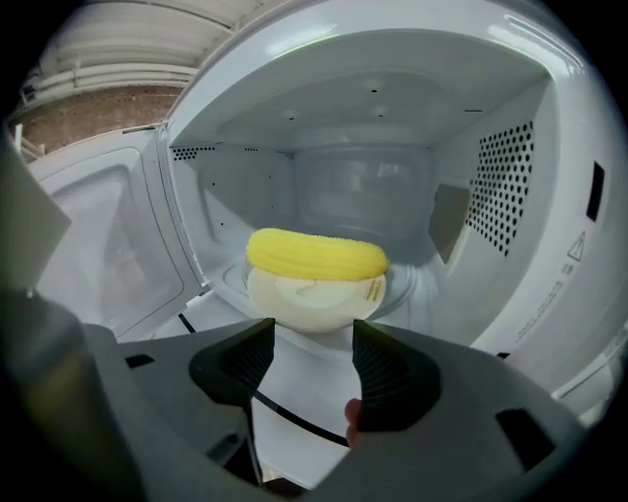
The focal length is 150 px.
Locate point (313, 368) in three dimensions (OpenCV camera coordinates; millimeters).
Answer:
(-1, 113, 120)

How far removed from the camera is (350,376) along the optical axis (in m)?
0.110

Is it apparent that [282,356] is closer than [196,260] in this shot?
Yes

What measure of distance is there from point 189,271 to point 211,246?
4.4 cm

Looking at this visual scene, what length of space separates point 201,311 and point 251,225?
0.159 metres

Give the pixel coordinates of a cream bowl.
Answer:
[312, 299]

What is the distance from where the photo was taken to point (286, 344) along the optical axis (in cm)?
14.0

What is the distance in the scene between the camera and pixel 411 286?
0.159 meters

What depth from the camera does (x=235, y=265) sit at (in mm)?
199

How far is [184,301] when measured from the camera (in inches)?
6.27

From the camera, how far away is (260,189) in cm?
25.5

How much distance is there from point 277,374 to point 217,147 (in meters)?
0.286

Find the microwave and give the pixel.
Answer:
(511, 177)

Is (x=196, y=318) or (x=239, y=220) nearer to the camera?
(x=196, y=318)

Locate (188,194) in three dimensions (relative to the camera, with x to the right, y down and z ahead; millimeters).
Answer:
(-149, -66, 139)

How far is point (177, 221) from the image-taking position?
0.446 feet

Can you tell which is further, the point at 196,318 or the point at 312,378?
the point at 196,318

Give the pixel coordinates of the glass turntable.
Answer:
(418, 289)

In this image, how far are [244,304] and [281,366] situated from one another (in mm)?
76

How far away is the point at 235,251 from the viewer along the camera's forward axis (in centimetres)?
21.5
